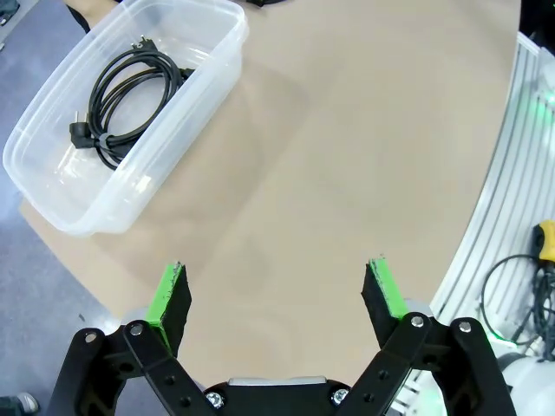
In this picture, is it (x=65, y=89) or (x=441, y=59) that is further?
(x=441, y=59)

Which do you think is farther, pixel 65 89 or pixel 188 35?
pixel 188 35

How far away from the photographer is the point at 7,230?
4.353 ft

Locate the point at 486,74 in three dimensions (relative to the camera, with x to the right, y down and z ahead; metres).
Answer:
(0.369, -0.244, 0.427)

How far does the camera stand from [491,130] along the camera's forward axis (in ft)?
1.319

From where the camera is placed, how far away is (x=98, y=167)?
39.2 cm

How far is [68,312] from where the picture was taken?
122.5 centimetres

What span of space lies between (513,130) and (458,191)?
375 millimetres

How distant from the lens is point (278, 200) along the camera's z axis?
1.276 ft

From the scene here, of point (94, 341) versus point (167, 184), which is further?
point (167, 184)

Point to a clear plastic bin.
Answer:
(51,186)

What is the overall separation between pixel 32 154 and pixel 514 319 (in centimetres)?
87.0

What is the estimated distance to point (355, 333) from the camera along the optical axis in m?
0.350

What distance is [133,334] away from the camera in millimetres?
92

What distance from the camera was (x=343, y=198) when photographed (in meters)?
0.387

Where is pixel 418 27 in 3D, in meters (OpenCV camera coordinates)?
(0.251, -0.330, 0.451)

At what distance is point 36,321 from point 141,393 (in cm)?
68.9

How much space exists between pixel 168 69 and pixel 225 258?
0.883ft
